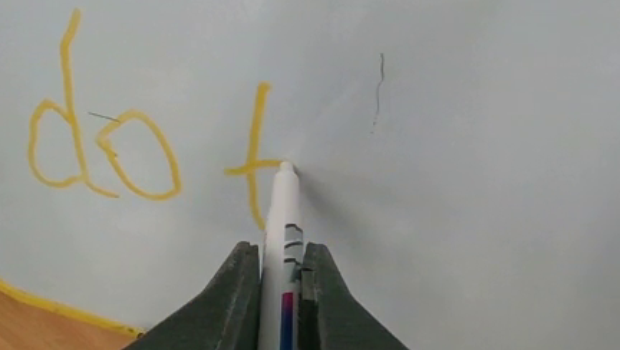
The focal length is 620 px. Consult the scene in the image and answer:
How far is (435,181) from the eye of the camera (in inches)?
7.61

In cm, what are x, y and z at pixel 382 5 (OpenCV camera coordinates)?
(1.9, -4.5, 16.5)

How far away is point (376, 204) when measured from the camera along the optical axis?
20.3 cm

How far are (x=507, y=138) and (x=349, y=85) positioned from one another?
4.9 centimetres

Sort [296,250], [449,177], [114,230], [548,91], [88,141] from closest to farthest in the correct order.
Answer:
[296,250] < [548,91] < [449,177] < [88,141] < [114,230]

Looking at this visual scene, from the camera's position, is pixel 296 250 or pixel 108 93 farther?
pixel 108 93

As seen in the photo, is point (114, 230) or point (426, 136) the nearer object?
point (426, 136)

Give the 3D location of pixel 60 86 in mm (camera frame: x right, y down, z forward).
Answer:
(-82, -29, 203)

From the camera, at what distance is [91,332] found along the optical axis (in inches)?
11.63

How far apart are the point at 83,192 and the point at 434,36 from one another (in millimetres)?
139

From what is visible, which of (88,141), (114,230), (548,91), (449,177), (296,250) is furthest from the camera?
(114,230)

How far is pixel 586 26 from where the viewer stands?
157 mm

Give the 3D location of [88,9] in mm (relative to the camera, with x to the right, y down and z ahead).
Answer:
(-66, -50, 185)

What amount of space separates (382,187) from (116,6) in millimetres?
98

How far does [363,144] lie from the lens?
191mm

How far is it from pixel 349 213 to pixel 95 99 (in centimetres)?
9.2

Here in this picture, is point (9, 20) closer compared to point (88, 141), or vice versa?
point (9, 20)

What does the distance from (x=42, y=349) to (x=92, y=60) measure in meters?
0.167

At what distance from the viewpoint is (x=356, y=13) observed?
0.168 metres

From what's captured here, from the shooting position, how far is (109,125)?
0.208 meters

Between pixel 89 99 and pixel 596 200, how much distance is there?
0.163 m

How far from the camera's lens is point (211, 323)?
0.094 metres

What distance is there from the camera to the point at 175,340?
87 millimetres
